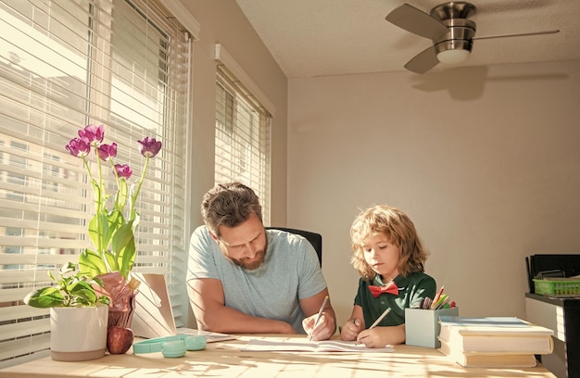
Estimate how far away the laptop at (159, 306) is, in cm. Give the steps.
Opposite edges: (132, 330), (234, 336)
Real size ≈ 29.4 cm
Apparent size = sqrt((234 - 132)^2 + (336 - 330)^2) = 102 px
Focal length ≈ 550 px
Distance from the camera = focal length * real size / apparent size = 550 * 29.4 / 102 = 158.5 cm
